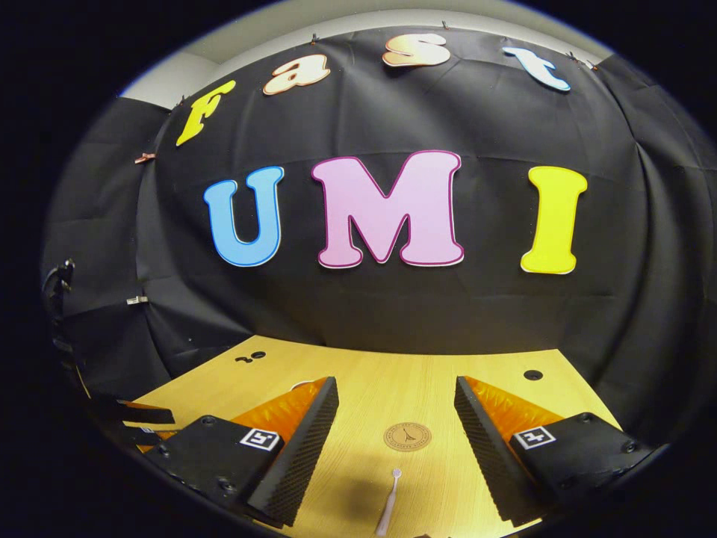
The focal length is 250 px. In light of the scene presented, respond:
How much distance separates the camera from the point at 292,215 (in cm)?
61.5

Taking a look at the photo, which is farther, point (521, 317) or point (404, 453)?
point (521, 317)

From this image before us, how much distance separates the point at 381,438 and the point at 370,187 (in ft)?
1.998

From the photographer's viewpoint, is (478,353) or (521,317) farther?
(478,353)

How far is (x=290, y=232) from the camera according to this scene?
63.2 centimetres

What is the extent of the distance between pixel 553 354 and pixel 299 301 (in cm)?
80.0

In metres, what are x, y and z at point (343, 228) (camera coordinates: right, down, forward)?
(-0.039, -0.113, 0.584)

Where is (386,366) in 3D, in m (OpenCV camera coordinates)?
(0.072, 0.309, 0.619)

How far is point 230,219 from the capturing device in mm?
661

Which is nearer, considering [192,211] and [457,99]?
[457,99]

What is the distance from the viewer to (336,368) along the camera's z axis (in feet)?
2.046

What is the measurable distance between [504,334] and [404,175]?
0.539 meters

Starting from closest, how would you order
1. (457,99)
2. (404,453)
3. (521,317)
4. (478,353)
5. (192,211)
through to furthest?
(404,453) < (457,99) < (521,317) < (478,353) < (192,211)

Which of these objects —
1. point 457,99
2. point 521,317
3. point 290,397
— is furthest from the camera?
point 521,317

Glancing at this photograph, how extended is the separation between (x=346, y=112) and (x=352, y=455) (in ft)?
2.794

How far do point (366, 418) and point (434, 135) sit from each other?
2.395ft

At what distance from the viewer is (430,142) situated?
1.542 feet

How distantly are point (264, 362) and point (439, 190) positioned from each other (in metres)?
0.725

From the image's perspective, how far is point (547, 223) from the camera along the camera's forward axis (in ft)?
1.418

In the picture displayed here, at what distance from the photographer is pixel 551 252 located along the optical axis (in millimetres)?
445

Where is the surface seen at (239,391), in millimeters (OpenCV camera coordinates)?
(-319, 348, 486)

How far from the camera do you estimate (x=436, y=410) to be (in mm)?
410

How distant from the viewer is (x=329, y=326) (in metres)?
0.713
